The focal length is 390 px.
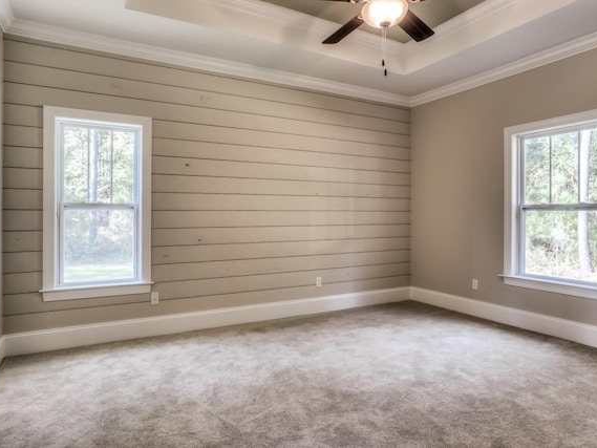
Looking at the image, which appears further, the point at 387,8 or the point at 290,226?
the point at 290,226

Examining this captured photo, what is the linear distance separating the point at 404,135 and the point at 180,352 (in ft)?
12.7

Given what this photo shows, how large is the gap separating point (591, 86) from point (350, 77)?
7.51ft

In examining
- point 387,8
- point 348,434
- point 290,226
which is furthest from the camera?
point 290,226

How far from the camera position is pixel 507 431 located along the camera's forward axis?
82.1 inches

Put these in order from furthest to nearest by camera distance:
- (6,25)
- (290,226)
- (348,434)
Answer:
1. (290,226)
2. (6,25)
3. (348,434)

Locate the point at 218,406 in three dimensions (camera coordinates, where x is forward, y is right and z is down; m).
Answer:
(2.39, -0.49, 1.12)

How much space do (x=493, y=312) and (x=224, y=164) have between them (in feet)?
10.9

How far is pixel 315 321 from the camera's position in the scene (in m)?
4.24

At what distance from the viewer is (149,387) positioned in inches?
105

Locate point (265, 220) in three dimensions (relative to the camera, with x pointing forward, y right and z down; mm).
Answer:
(4302, -356, -34)

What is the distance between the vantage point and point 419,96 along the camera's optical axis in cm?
507

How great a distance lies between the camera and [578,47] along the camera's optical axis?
11.2 ft

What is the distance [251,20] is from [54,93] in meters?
1.80

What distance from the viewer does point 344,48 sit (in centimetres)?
392

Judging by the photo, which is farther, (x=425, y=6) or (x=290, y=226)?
(x=290, y=226)

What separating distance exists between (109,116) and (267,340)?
248cm

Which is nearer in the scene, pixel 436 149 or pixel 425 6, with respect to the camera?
pixel 425 6

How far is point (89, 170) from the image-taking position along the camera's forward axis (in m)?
3.56

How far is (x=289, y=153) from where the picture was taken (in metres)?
4.42

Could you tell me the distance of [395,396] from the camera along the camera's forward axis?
2504 mm

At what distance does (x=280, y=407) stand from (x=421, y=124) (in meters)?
4.09

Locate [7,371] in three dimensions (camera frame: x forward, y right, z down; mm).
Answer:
(2910, -2129, 1085)
